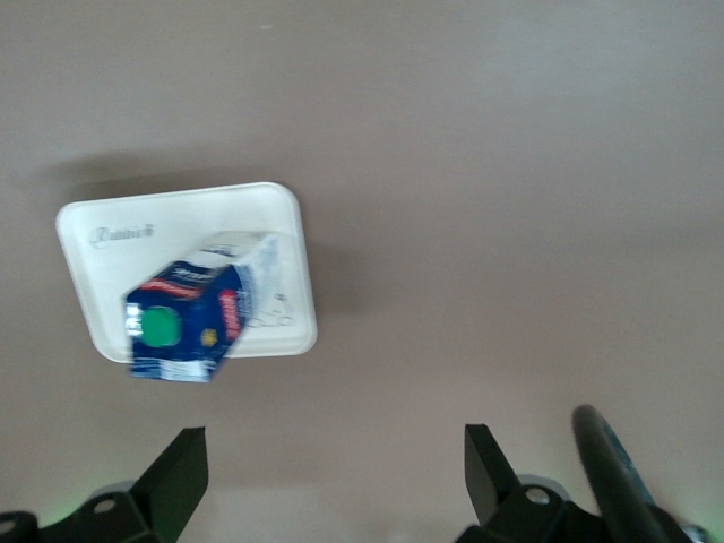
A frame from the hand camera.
Query: Can you estimate how far the point at (x=128, y=278) is from the point at (x=326, y=432) in centimeters?
Result: 33.9
Query: I'd like the distance from the camera to the point at (x=488, y=423). Give it in centimeters.
Result: 58.6
Query: Distance from camera to the point at (x=328, y=275): does it exceed 100 centimetres?
Result: no
